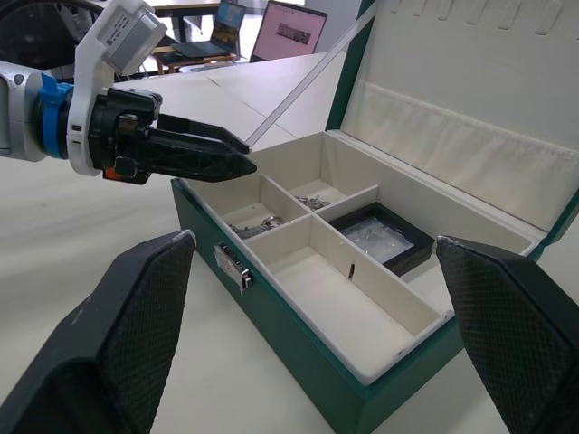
At what distance from the camera does pixel x=355, y=412 appear?
[a] 16 cm [b] 9 cm
=> a
How far is pixel x=506, y=243 to pixel x=205, y=237?
[a] 22 cm [b] 37 cm
=> a
What depth would a depth sensor at the camera report for pixel x=506, y=243?
[a] 24 cm [b] 15 cm [c] 40 cm [d] 9 cm
=> a
Pixel x=271, y=16 — depth?
[a] 39 cm [b] 57 cm [c] 85 cm [d] 126 cm
=> d
Looking at this photo, is pixel x=205, y=237 farther from the camera than pixel x=412, y=409?
[a] No [b] Yes
=> b
Check which of pixel x=339, y=392 and pixel x=51, y=207 is farther from the camera.
[a] pixel x=51, y=207 [b] pixel x=339, y=392
=> a
Find the real distance, not the image one, between pixel x=339, y=392 and pixel x=51, y=207.
[a] 13 cm [b] 21 cm [c] 53 cm [d] 34 cm
=> d
